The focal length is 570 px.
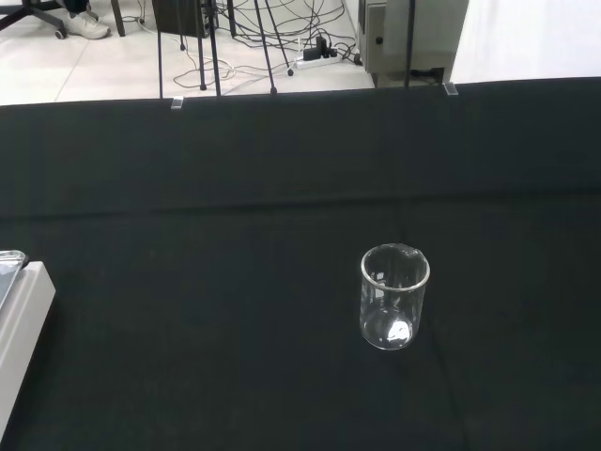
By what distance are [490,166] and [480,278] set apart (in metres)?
0.244

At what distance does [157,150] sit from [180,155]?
0.131ft

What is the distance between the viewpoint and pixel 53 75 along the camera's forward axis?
2644 mm

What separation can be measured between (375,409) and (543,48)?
1.375m

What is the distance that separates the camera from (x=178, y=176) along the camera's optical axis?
0.846 meters

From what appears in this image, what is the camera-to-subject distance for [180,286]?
0.682 metres

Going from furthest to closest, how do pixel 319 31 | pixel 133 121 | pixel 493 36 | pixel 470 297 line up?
1. pixel 319 31
2. pixel 493 36
3. pixel 133 121
4. pixel 470 297

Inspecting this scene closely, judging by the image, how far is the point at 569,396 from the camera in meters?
0.573

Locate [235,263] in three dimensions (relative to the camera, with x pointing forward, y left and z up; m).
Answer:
(0.711, 0.084, -0.046)

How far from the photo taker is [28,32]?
3.021 metres

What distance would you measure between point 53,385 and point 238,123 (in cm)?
52.6

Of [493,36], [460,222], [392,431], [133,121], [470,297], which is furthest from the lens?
[493,36]

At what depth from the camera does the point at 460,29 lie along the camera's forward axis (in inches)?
81.16

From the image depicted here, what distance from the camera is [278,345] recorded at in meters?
0.616

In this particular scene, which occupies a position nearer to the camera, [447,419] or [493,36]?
[447,419]

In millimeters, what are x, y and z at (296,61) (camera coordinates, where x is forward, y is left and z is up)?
(2724, 33, 782)

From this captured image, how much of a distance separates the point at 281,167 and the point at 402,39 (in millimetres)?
1461

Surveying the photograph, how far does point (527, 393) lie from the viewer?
0.575 meters

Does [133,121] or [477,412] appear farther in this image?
[133,121]

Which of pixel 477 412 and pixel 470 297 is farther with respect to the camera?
pixel 470 297

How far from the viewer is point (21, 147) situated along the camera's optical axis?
2.957 ft

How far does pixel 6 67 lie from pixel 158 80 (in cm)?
74.2

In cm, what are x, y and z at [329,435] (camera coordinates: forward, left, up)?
(53.9, -2.4, -19.6)
